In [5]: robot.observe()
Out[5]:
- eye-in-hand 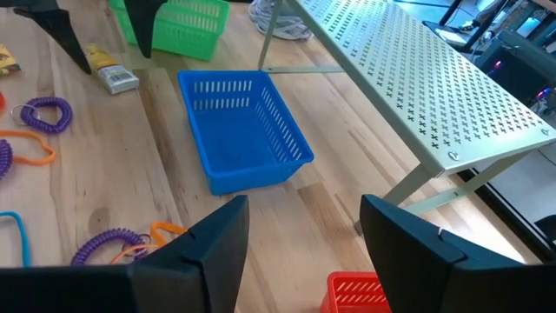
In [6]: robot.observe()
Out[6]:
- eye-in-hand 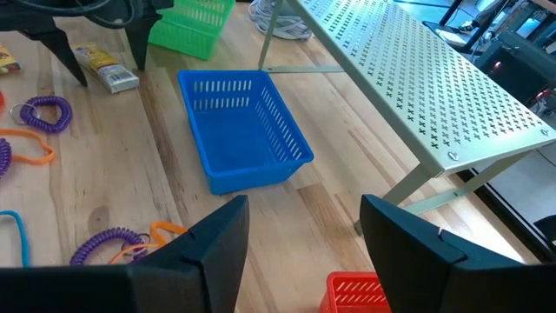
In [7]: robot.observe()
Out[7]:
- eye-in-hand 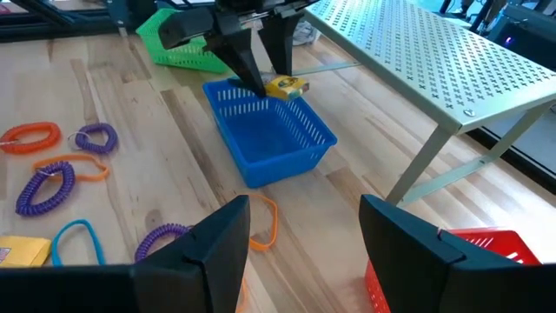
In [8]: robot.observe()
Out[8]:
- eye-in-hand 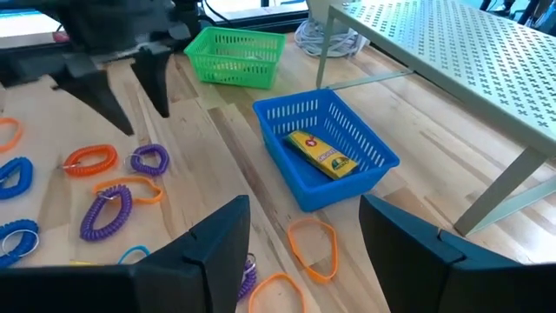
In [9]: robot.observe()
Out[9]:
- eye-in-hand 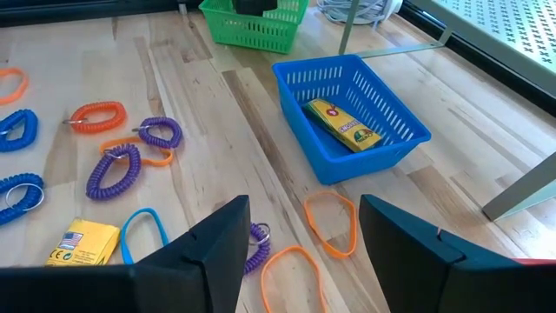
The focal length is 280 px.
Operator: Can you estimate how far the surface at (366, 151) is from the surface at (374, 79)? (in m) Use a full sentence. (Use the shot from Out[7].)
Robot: The Euclidean distance from the surface at (374, 79) to the surface at (366, 151) measures 0.216 meters.
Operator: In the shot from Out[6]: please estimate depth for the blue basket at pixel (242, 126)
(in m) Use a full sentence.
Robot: The z-distance from the camera to the blue basket at pixel (242, 126) is 0.373 meters.
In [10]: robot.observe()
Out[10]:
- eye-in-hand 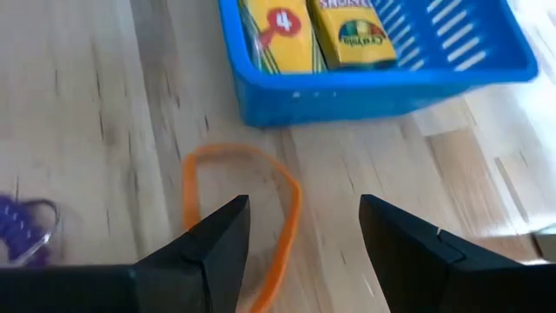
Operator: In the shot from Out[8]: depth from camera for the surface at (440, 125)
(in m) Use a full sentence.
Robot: Looking through the camera, the surface at (440, 125) is about 0.435 meters away.
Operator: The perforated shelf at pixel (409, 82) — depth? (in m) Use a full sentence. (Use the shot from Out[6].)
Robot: By my estimate, the perforated shelf at pixel (409, 82) is 0.292 meters from the camera.
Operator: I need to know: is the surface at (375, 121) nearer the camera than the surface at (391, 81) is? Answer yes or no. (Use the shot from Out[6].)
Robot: No
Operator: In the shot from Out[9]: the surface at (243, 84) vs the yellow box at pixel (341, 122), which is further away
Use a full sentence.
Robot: Between the yellow box at pixel (341, 122) and the surface at (243, 84), the one that lies farther from the camera is the surface at (243, 84).
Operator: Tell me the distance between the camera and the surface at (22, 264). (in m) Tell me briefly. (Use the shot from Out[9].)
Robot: The scene depth at the surface at (22, 264) is 0.216 meters.
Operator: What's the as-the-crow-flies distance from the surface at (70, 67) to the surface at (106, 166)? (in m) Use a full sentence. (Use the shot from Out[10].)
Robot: Going straight from the surface at (70, 67) to the surface at (106, 166) covers 0.045 meters.
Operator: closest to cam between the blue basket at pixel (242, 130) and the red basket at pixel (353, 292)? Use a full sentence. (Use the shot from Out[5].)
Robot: Between the blue basket at pixel (242, 130) and the red basket at pixel (353, 292), the one that comes first in depth is the red basket.
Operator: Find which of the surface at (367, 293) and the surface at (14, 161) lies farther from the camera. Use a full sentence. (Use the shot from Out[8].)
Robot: Of the surface at (367, 293) and the surface at (14, 161), the more distant from the viewpoint is the surface at (14, 161).
